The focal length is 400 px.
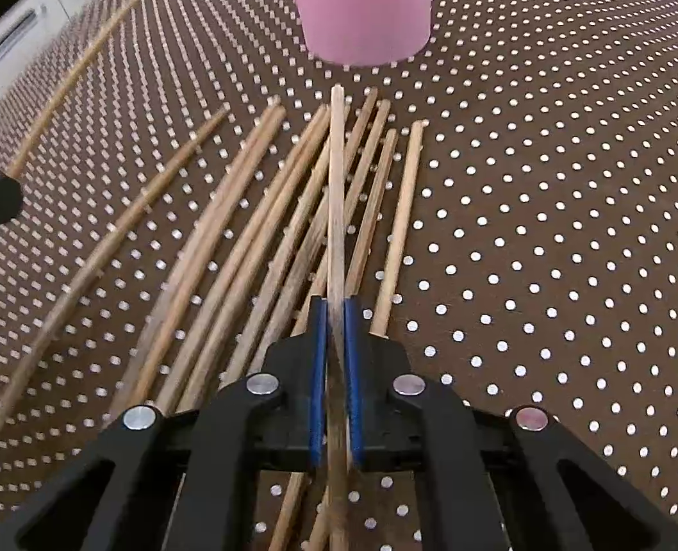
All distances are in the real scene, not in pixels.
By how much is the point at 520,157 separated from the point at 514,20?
0.409ft

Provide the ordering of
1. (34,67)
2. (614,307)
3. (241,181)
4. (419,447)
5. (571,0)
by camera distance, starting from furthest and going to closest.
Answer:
1. (34,67)
2. (571,0)
3. (241,181)
4. (614,307)
5. (419,447)

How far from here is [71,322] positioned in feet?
0.53

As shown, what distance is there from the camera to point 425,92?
18.6 cm

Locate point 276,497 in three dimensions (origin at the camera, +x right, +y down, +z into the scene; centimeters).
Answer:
(-2.1, 8.0, 12.4)

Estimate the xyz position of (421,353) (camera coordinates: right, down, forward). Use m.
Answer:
(0.029, 0.029, 0.138)

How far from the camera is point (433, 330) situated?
5.55 inches

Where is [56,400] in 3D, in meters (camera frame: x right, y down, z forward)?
(-0.132, 0.066, 0.146)

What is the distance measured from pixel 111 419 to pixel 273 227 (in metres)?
0.11

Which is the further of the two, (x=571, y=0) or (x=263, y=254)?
(x=571, y=0)

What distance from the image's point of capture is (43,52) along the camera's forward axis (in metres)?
0.29

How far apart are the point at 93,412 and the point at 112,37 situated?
1.046ft

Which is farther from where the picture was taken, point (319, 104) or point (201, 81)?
point (201, 81)

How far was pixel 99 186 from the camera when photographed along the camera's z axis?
19.5 cm

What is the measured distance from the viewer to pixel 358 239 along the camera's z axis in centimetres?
15.6

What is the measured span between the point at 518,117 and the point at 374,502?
182 millimetres

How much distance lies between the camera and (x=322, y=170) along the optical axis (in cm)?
17.1

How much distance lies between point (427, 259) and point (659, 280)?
0.11 m

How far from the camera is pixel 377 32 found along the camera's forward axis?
0.595 feet

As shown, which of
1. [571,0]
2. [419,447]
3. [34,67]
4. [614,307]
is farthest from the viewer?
[34,67]

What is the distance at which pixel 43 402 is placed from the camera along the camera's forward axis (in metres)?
0.15

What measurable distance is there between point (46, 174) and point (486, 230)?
0.27m

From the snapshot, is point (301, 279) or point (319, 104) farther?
point (319, 104)
